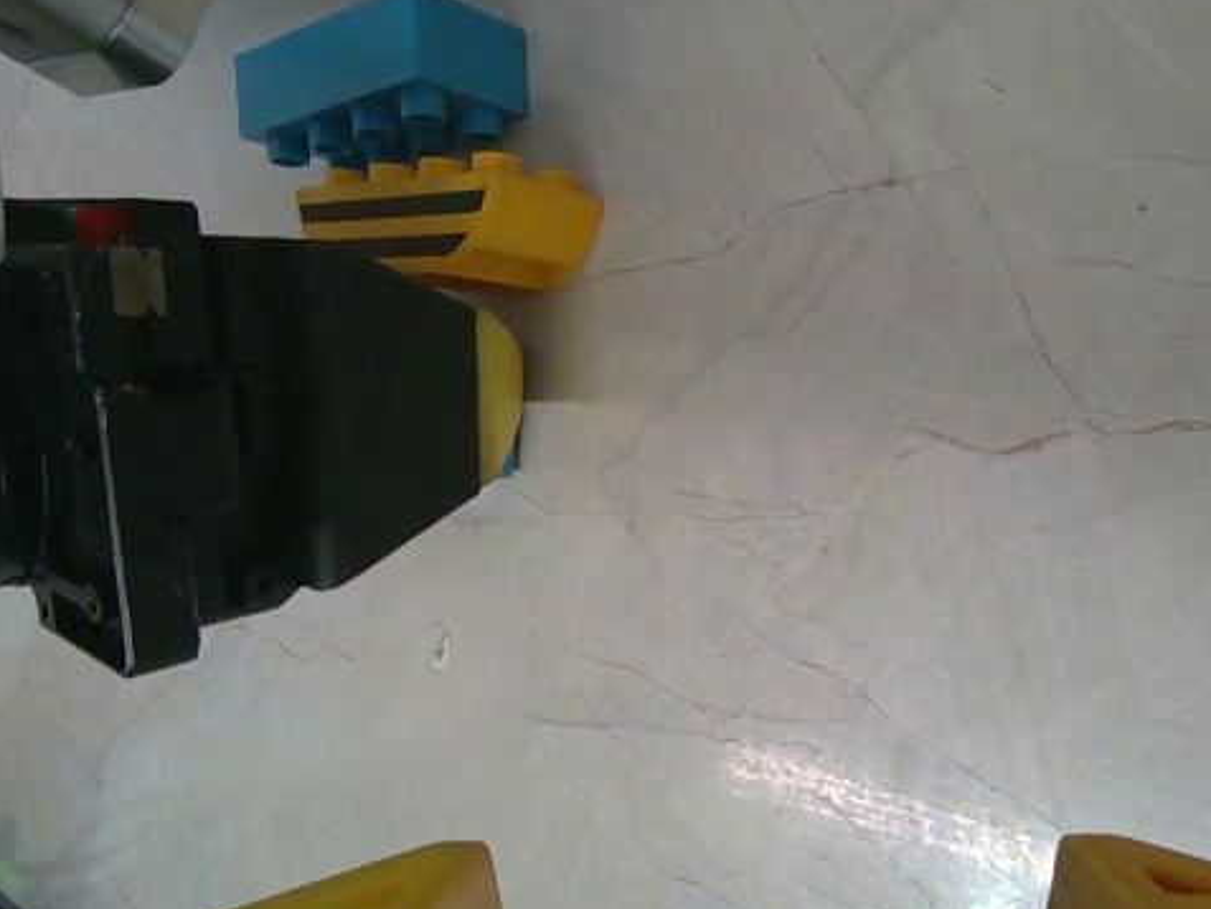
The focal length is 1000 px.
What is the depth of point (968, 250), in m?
0.173
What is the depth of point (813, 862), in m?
0.200
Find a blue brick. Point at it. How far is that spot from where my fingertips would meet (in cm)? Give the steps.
Where the fingertips would meet: at (770, 894), depth ≈ 9.3 cm
Blue brick: at (415, 72), depth ≈ 19.9 cm
Forward = object depth - fingertip depth = 19.9 - 9.3 = 10.6 cm
Right of the fingertips ≈ -7.0 cm
Down from the fingertips ≈ -12.5 cm
Total distance = √(forward² + right² + down²) = √(10.6² + (-7.0)² + (-12.5)²) = 17.8 cm
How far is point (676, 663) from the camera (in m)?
0.214
